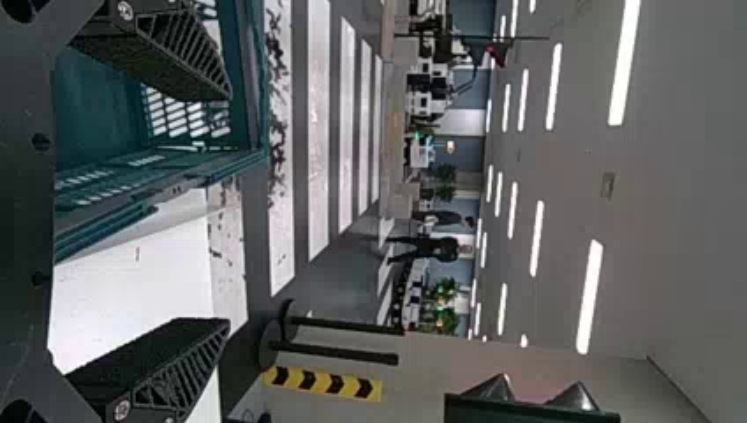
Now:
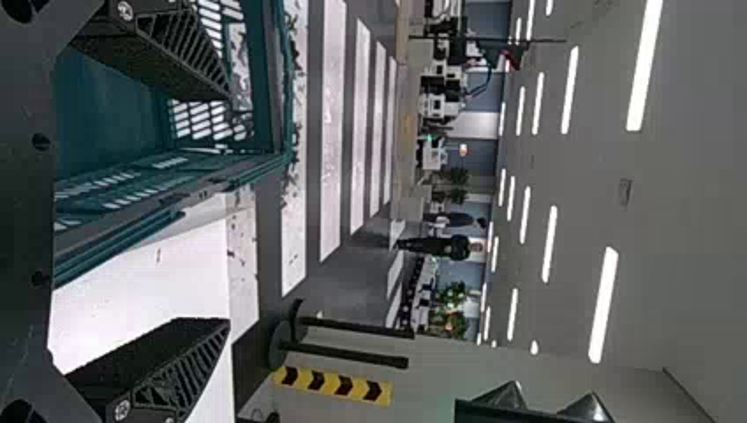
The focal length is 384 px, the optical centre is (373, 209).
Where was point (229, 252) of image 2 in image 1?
[216, 253]
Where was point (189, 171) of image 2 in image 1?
[165, 168]
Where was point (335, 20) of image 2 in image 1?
[319, 19]
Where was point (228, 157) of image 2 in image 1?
[205, 154]
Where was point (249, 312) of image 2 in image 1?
[237, 313]
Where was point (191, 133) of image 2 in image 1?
[167, 131]
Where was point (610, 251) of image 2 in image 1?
[595, 243]
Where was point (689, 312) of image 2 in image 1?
[671, 302]
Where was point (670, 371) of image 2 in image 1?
[654, 359]
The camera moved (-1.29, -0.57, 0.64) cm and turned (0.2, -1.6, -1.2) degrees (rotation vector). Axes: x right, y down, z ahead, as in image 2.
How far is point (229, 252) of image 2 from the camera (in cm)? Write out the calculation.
In image 1: (216, 253)
Lens distortion: small
Corrected for the turn = (216, 253) rotated by (-0.2, 1.6, 1.2) degrees = (227, 251)
Disparity in x = 227 - 229 = -2 px, too small to triangulate
Estimated depth: about 193.6 cm
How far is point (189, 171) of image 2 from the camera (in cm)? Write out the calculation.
In image 1: (165, 168)
Lens distortion: small
Corrected for the turn = (165, 168) rotated by (-0.2, 1.6, 1.2) degrees = (180, 166)
Disparity in x = 180 - 189 = -9 px, too small to triangulate
Estimated depth: about 35.6 cm
